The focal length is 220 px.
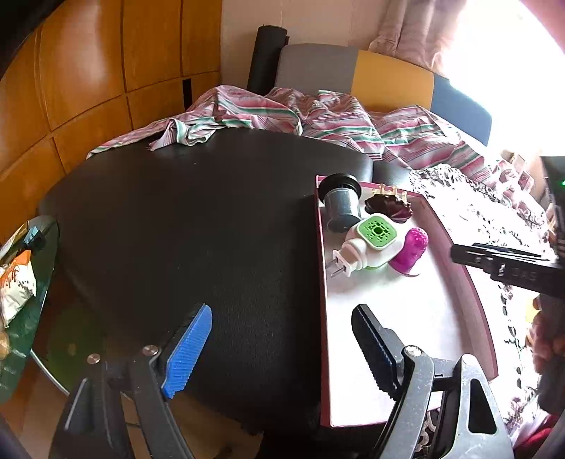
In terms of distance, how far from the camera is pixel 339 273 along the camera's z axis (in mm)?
217

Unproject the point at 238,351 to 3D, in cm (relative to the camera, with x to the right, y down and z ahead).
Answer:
(-3.5, 8.8, 16.5)

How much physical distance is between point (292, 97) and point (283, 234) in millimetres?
803

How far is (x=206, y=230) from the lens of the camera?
0.26m

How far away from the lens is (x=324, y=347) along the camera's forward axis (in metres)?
0.14

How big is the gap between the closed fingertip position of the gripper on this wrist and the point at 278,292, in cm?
7.6

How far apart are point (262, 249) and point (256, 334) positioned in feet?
0.33

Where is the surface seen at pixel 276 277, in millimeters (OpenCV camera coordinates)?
(-5, 31, 219)

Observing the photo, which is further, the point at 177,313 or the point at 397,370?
the point at 177,313

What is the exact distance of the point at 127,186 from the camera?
331mm

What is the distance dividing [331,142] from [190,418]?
2.066 ft

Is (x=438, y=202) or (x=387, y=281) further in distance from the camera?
(x=438, y=202)

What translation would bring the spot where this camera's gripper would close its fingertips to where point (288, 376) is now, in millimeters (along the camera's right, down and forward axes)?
(6, 69, 22)

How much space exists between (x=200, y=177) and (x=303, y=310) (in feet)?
0.93

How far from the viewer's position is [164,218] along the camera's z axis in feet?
0.90

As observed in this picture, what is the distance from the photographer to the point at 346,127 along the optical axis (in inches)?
22.85

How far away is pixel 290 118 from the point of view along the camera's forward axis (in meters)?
0.54

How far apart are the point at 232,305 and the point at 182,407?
0.350ft

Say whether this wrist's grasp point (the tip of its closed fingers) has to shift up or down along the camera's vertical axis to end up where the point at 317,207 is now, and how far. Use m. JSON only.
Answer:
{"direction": "up", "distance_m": 0.081}

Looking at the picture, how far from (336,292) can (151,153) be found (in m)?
0.52

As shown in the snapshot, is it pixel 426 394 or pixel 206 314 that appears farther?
pixel 206 314

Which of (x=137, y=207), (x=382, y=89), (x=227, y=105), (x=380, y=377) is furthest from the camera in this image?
(x=382, y=89)

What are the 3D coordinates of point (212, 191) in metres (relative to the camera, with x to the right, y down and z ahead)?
(-0.106, -0.086, 0.317)

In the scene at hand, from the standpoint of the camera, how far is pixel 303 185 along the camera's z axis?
0.34 meters

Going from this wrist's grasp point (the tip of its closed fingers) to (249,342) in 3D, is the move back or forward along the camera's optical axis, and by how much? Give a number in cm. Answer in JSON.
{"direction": "forward", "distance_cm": 4.0}

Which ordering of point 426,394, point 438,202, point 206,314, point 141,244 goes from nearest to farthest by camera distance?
point 426,394
point 206,314
point 141,244
point 438,202

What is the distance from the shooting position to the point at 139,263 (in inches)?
8.60
